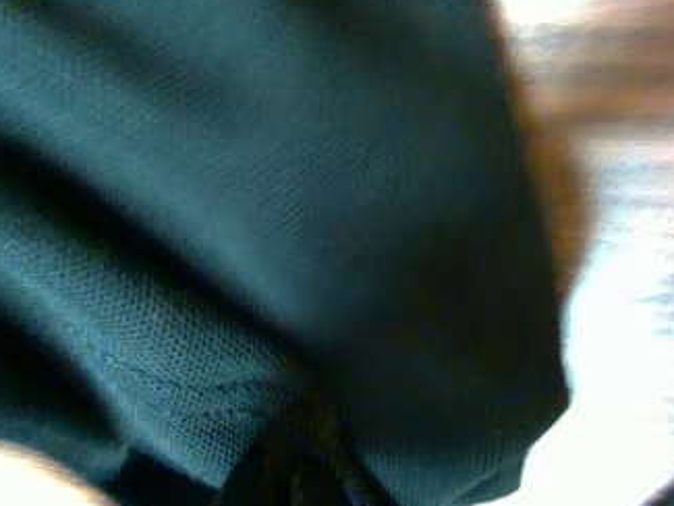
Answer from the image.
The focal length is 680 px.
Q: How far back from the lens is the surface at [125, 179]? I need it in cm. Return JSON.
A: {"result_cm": 11.6}
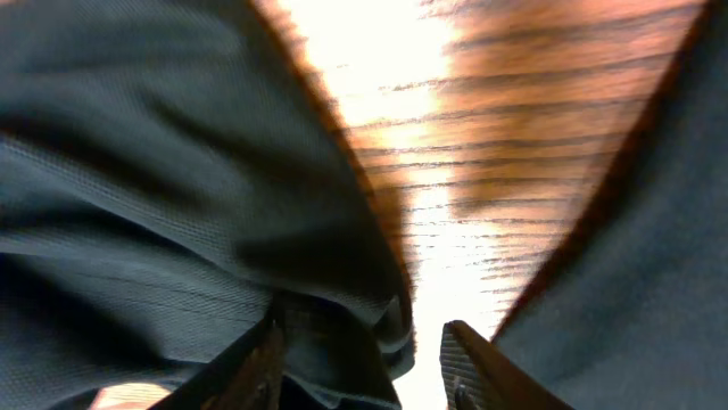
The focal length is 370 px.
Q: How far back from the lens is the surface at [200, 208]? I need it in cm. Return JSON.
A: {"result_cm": 10.7}
